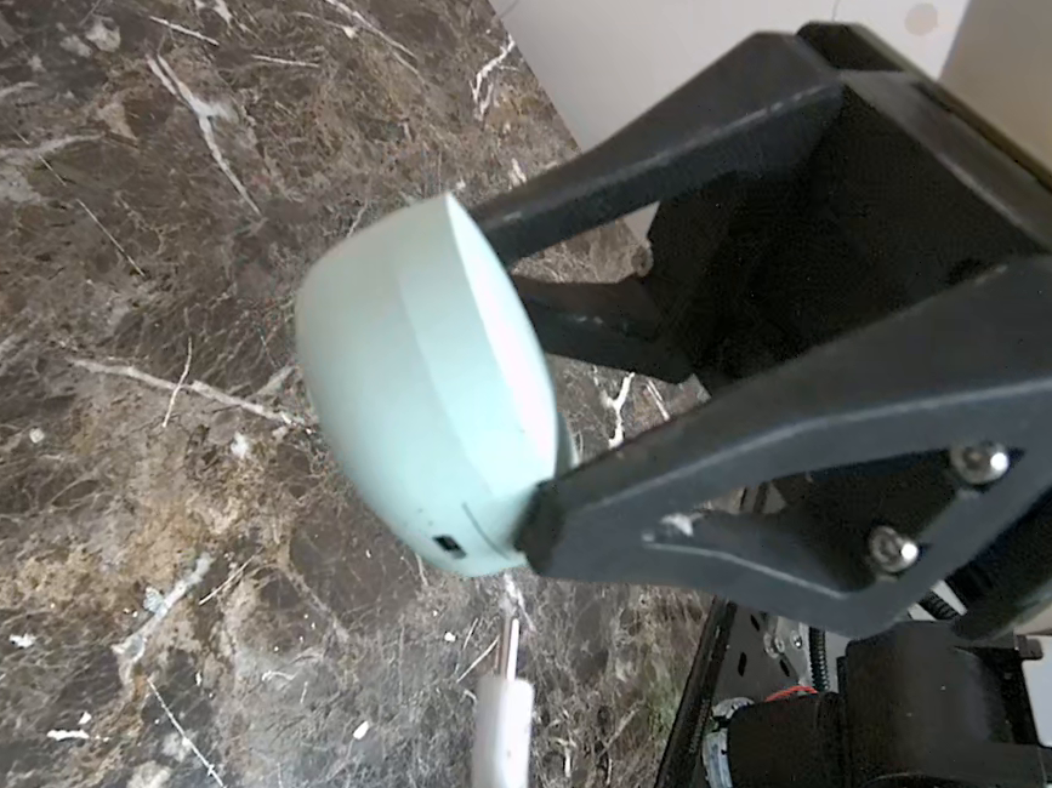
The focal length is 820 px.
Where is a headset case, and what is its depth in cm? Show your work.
Position in the image: (418, 393)
Opposite edges: (354, 232), (520, 564)
Size in pixels = √((520 - 354)² + (564 - 232)²) = 371 px
True size ≈ 4.8 cm
Depth = focal length × true size / size in pixels = 820 × 4.8 / 371 = 10.6 cm
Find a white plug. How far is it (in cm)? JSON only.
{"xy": [500, 738], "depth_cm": 9.8}
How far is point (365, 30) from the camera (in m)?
0.441
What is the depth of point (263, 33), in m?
0.384
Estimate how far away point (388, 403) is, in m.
0.099
